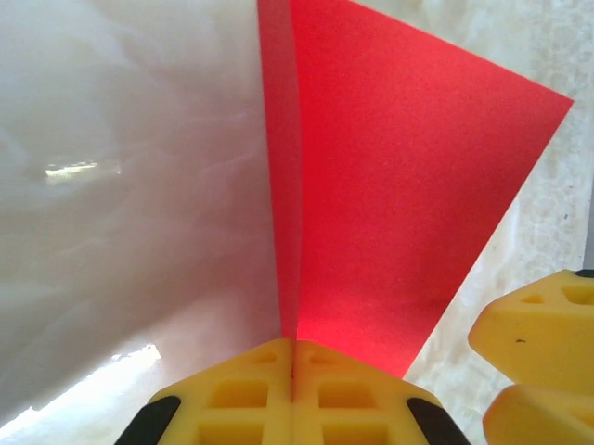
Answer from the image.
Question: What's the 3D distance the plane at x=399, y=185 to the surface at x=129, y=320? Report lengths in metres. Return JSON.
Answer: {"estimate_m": 0.113}

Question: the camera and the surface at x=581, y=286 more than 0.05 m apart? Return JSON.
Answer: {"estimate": true}

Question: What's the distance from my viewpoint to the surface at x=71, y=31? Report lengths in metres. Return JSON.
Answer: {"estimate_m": 0.081}

